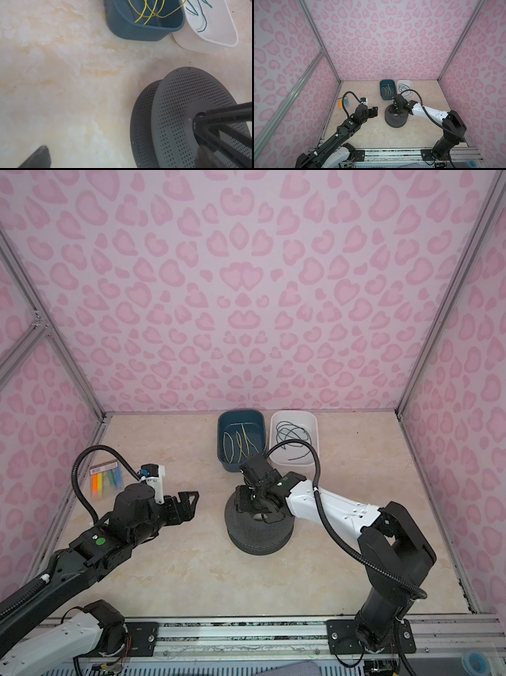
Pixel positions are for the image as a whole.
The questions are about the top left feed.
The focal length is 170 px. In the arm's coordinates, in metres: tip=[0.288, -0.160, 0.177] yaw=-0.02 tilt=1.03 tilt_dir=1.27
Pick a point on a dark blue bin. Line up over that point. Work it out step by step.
Dark blue bin: at (115, 12)
Spot straight below the gripper: (67, 158)
Offset right in the picture ≈ 0.041 m
Offset up in the picture ≈ 0.204 m
Picture right, in the arm's axes = (cos(yaw), sin(yaw)) = (cos(-0.02), sin(-0.02)) = (1.000, -0.020)
Picture up, in the arm's axes = (-sin(yaw), cos(yaw)) = (0.020, 1.000)
Move = offset right × picture right + offset up × picture up = 0.041 × (1.000, -0.020) + 0.204 × (0.020, 1.000) = (0.045, 0.203) m
Goal = tip + move = (0.288, -0.160) + (0.045, 0.203) = (0.333, 0.043) m
Distance to move = √(0.045² + 0.203²) = 0.208 m
Lined up to begin with (within 0.02 m)? 0.208 ≥ 0.02, so no
